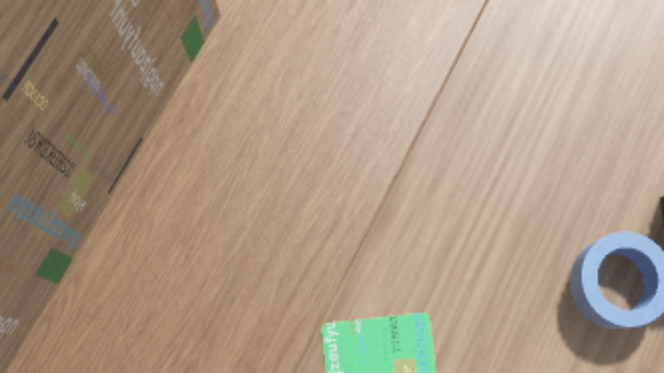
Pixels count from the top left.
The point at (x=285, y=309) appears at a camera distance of 106.3 centimetres.
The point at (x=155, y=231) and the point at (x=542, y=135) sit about 76.0 centimetres from each other.
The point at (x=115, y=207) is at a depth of 109.6 centimetres.
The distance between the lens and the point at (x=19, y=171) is 83.3 centimetres.
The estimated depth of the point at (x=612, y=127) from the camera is 41.9 centimetres.
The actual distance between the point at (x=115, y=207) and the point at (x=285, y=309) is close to 26.6 centimetres.
